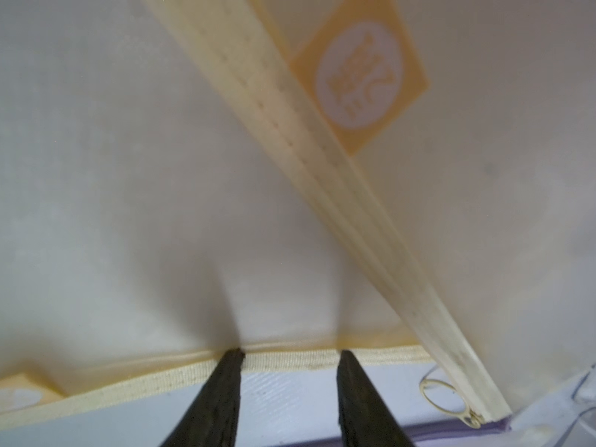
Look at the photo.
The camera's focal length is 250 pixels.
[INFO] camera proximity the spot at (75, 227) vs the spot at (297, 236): The spot at (75, 227)
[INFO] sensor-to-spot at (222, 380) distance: 7.6 cm
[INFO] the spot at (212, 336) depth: 9.8 cm
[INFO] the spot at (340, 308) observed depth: 10.5 cm
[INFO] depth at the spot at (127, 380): 9.9 cm
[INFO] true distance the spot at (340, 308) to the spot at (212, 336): 5.3 cm
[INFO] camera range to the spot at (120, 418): 11.3 cm
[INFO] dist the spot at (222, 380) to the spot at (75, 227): 5.7 cm
